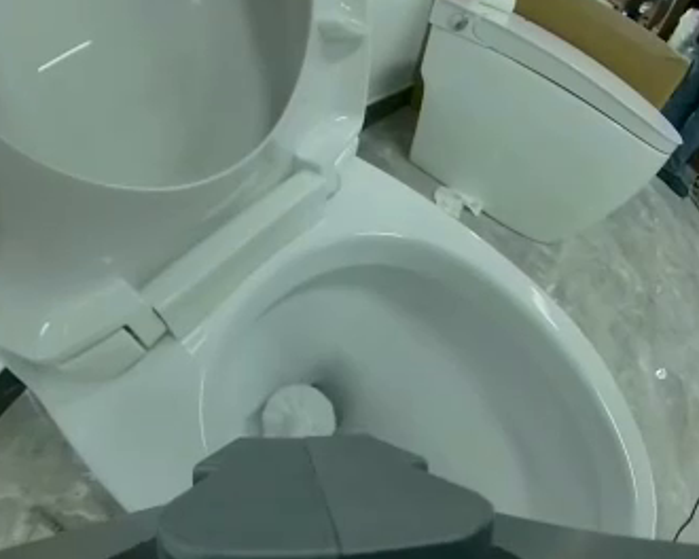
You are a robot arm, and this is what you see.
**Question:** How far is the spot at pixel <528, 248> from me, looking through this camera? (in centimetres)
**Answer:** 93.2

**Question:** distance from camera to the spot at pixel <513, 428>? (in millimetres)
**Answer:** 314

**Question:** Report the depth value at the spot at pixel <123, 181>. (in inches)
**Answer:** 7.1

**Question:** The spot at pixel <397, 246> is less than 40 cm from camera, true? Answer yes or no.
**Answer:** Yes

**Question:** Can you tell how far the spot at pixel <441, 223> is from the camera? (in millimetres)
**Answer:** 326

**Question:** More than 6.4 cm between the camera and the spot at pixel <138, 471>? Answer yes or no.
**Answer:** Yes

